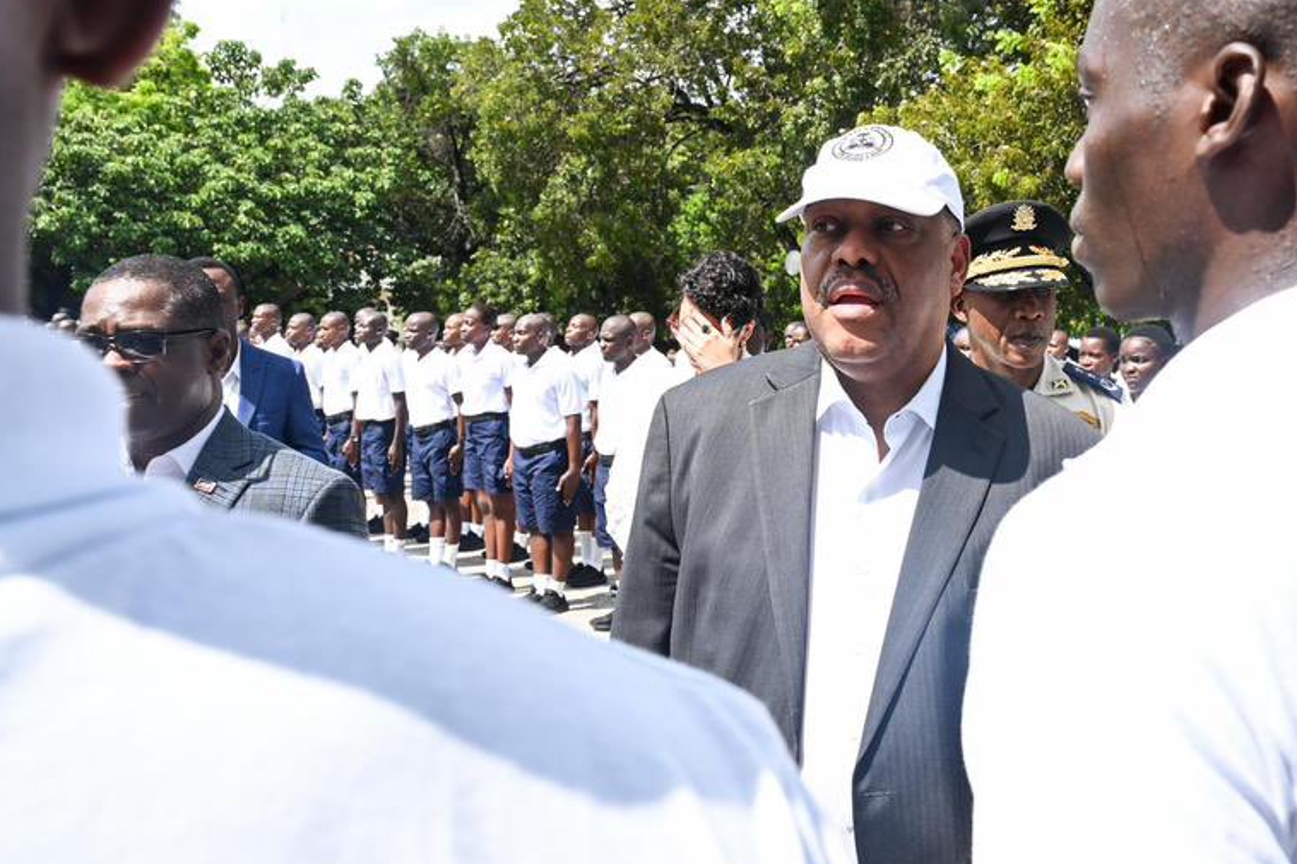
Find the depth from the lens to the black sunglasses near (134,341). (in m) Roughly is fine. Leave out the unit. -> 2.8
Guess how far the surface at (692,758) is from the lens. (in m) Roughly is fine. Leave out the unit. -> 1.2
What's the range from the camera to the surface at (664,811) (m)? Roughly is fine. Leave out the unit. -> 1.1
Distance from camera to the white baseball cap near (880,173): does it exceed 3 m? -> no
